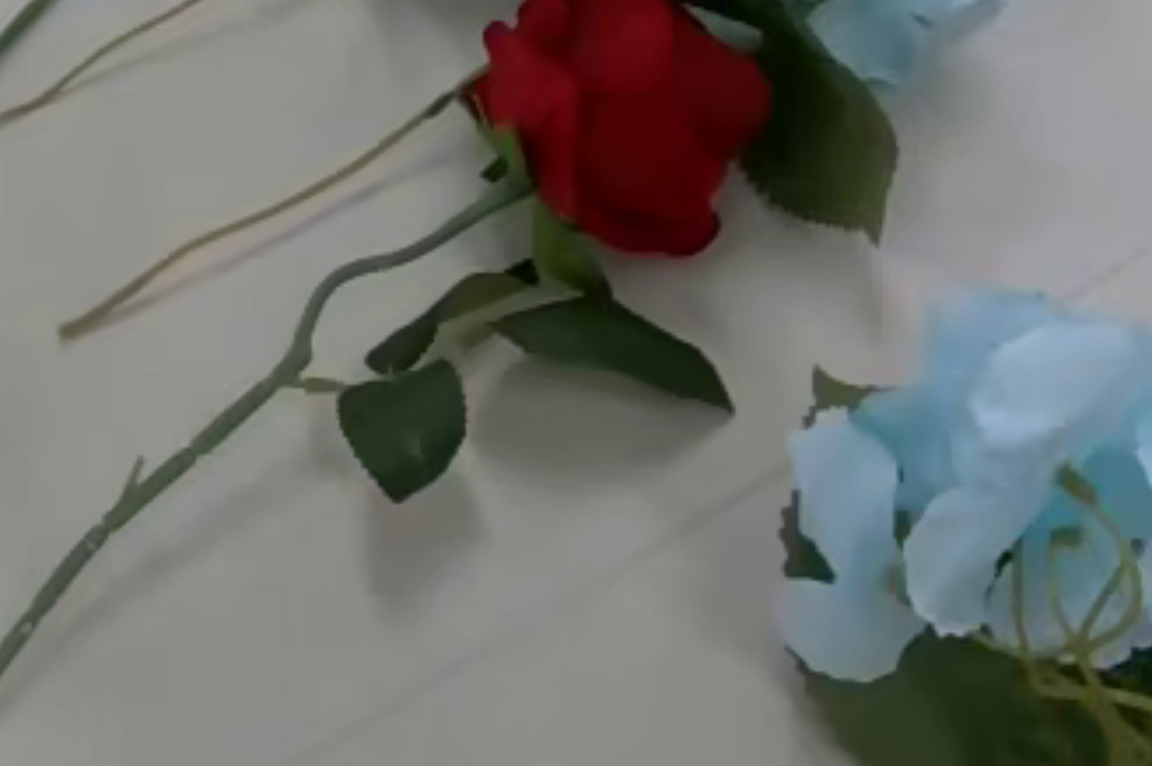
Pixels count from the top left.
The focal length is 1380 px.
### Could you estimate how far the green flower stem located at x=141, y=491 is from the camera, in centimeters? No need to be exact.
About 41 centimeters.

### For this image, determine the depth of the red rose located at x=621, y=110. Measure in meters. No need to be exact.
About 0.33 meters.

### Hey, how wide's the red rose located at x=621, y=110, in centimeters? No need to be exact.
About 7 centimeters.

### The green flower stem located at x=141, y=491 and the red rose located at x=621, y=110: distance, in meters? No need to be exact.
About 0.18 meters.

